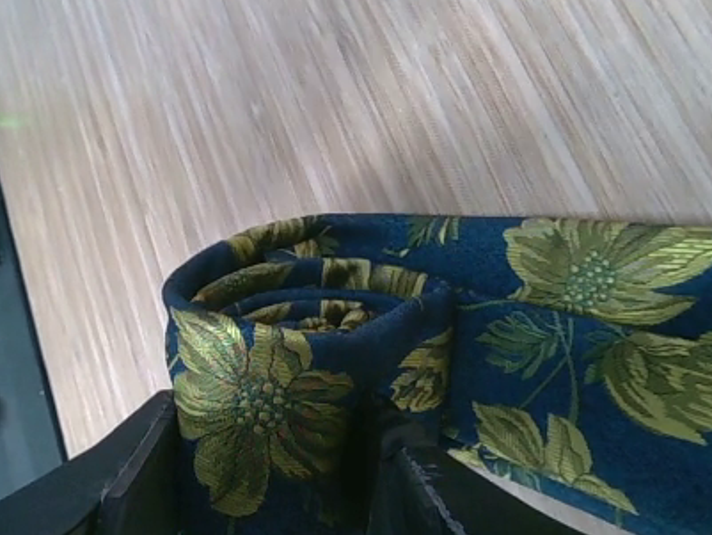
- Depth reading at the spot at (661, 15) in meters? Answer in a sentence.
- From the lens, the spot at (661, 15) is about 0.136 meters away.
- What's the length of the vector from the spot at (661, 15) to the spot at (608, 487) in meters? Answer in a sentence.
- Measured in 3D, the distance from the spot at (661, 15) to the spot at (608, 487) is 0.087 meters.
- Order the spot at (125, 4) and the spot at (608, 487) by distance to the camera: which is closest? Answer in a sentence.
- When the spot at (125, 4) and the spot at (608, 487) are compared by distance to the camera, the closer is the spot at (608, 487).
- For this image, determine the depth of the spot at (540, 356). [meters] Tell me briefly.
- The spot at (540, 356) sits 0.141 meters from the camera.
